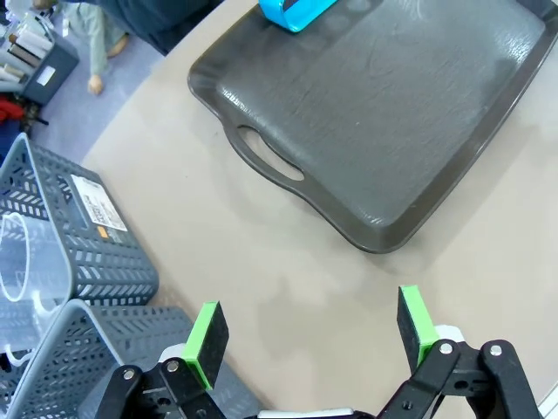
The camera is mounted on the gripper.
how far the dark tray near 392,131 from the blue rack near 291,11
A rough figure will do.
Answer: 16cm
If I'm looking through this camera, how far away is the dark tray near 392,131? A rough figure will do.
Answer: 27cm
depth of the blue rack near 291,11
A rough figure will do.
Answer: 29cm
Determine whether point 512,166 or point 393,53 is closer to the camera.
Answer: point 512,166
Looking at this photo, what's the depth of point 356,106? A rough figure will do.
Answer: 28cm
What's the depth to point 493,106? A rough figure will do.
Answer: 24cm
Please verify whether the lens is less than 20cm from point 303,276.
Answer: no
Please estimate how far point 356,106 lies from point 393,213. A rough figure will do.
Answer: 11cm
